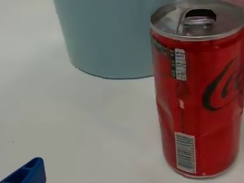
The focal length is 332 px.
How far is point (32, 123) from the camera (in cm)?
27.0
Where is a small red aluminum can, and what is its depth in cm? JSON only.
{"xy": [199, 86], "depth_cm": 17.0}
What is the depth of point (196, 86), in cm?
17.0
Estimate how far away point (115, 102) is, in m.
0.287
